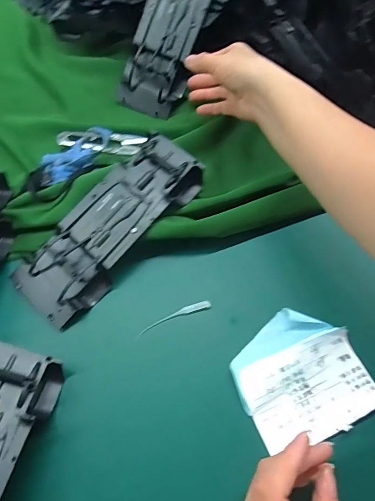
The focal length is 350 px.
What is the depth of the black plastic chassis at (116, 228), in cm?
32.5
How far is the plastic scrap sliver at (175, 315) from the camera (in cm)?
30.7
